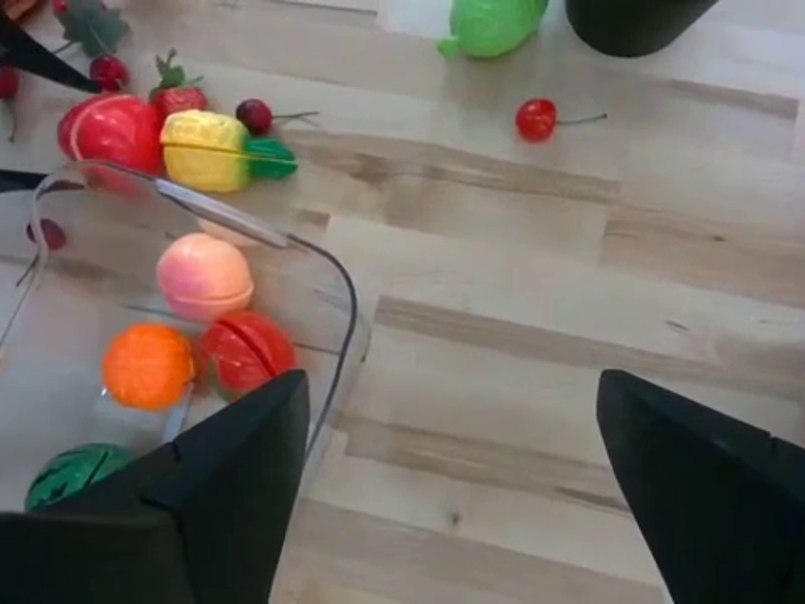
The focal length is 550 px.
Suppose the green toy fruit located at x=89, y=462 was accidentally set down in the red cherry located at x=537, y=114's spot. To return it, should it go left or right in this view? Left
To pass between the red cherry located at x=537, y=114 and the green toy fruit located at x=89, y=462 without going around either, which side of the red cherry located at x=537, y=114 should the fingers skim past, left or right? Left
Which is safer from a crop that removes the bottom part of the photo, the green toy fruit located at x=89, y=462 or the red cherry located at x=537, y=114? The red cherry
